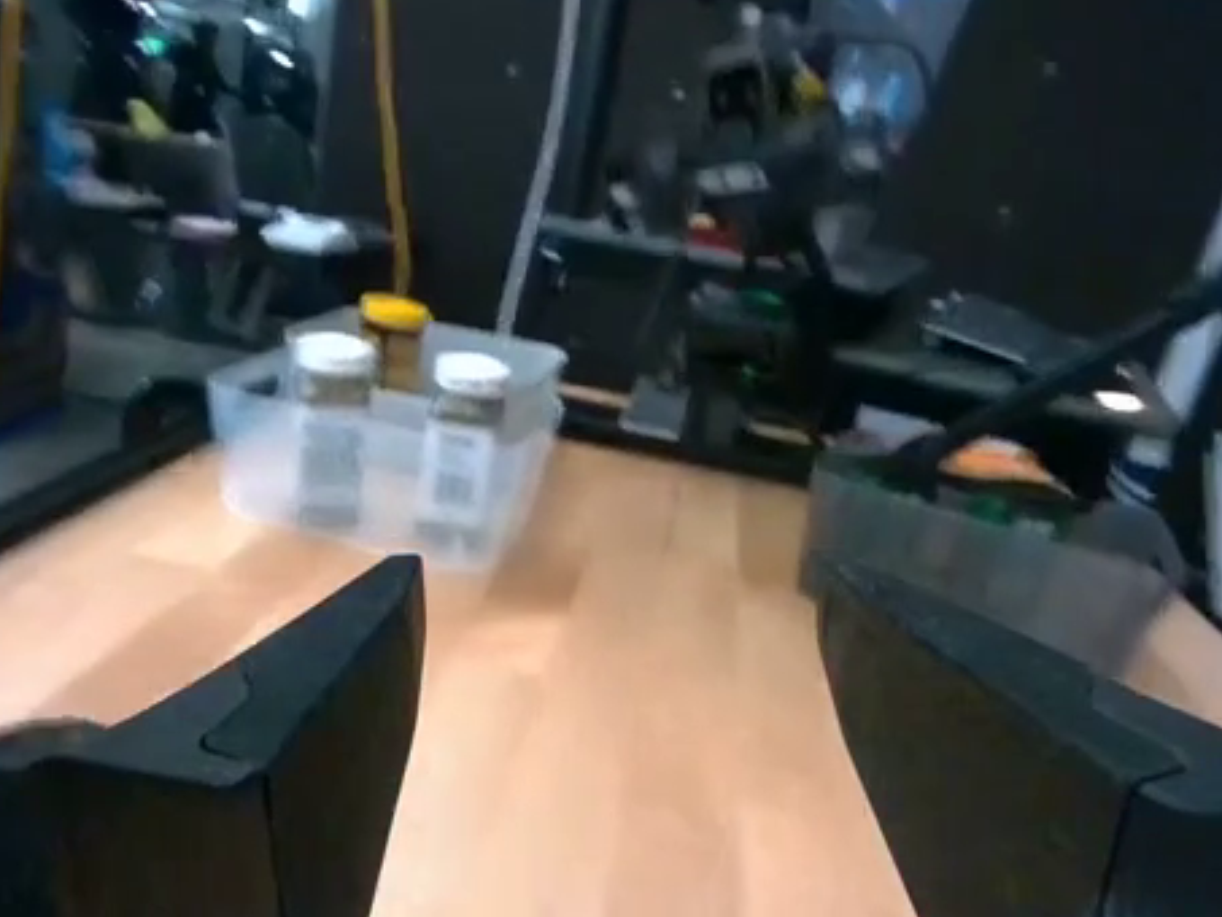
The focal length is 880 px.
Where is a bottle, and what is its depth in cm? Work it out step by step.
Pixel: (333, 354)
Endpoints: (334, 333), (334, 529)
Apparent span = 529 - 333 = 196 px
Actual span ≈ 12.0 cm
Distance from the camera = focal length · actual span / apparent span = 880 · 12.0 / 196 = 53.9 cm
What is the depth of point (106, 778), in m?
0.043
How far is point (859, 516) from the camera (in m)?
0.499
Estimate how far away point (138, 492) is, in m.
0.563
